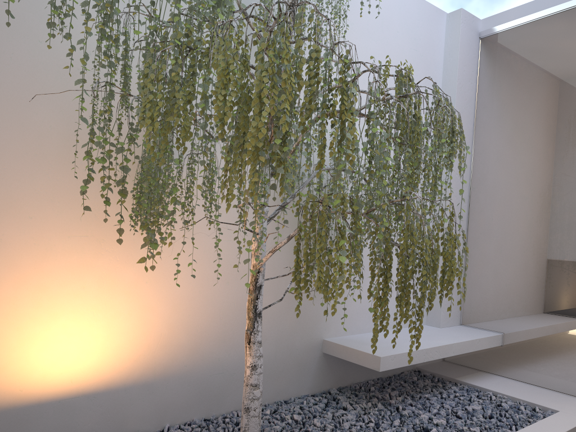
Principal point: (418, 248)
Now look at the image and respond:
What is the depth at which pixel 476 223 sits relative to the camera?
14.8ft

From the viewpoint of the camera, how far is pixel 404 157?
2.20 meters

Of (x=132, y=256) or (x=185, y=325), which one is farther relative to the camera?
(x=185, y=325)

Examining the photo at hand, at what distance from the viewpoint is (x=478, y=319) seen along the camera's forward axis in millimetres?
4455

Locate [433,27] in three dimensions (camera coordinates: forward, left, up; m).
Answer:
(4.37, -0.07, 2.04)

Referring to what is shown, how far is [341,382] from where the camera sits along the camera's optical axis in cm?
384

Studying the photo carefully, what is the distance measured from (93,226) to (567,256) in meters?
3.25

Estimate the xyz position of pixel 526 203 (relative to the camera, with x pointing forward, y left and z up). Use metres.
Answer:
(4.14, -0.91, 0.39)

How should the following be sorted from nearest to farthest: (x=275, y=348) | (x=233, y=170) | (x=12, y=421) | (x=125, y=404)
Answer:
(x=233, y=170) → (x=12, y=421) → (x=125, y=404) → (x=275, y=348)

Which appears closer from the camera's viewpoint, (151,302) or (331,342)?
(151,302)

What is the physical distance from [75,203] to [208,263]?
30.8 inches

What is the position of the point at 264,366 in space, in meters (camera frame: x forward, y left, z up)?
(3.34, 1.09, -0.84)

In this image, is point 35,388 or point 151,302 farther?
point 151,302

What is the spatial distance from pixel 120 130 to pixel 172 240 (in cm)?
73

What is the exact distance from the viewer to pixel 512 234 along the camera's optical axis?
4.23m

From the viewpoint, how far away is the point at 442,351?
3.68m

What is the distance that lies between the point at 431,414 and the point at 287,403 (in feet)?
3.46

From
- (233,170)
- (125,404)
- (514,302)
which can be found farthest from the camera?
(514,302)

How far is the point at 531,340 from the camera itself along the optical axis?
13.3 feet

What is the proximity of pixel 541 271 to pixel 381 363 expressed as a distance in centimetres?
162

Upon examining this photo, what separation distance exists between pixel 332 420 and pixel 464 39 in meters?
3.47

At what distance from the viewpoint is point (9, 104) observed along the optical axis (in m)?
2.30

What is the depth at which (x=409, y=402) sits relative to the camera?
353cm
